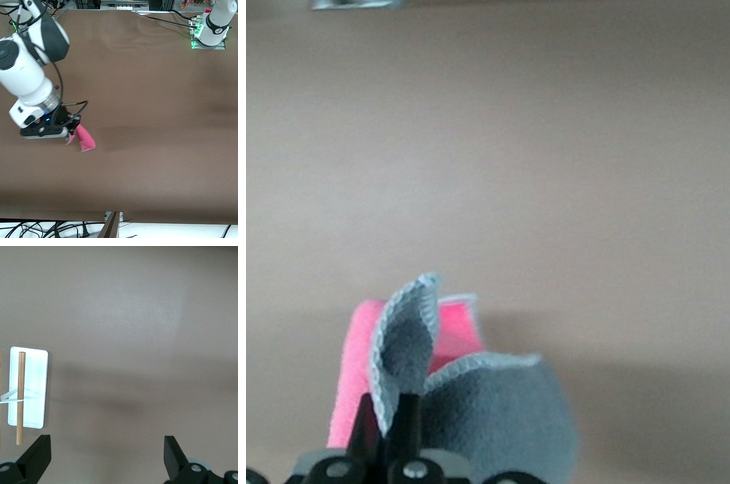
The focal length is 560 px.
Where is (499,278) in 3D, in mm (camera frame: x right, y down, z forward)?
(8, 31, 485)

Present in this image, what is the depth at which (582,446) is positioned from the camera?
0.48 meters

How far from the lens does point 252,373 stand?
0.50 meters

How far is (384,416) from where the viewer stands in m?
0.14

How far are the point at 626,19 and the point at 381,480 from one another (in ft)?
1.50

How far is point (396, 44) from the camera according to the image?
19.69 inches

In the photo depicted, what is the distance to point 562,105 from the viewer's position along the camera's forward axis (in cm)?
48.7

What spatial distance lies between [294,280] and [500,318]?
0.19m

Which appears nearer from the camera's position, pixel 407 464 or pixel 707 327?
pixel 407 464

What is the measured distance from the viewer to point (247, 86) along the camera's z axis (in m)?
0.51

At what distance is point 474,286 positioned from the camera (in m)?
0.49

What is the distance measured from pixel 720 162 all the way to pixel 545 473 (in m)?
0.37

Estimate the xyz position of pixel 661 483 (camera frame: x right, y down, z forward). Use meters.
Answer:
(0.137, 0.193, 0.469)

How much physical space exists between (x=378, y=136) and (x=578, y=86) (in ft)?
0.59

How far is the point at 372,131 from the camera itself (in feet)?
1.63

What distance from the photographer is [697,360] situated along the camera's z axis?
471 mm

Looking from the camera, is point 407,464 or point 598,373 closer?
point 407,464

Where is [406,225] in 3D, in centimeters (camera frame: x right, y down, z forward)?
(-7.3, -1.5, 49.2)

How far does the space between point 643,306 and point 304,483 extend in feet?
1.31

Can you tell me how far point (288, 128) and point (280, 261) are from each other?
12.4 centimetres
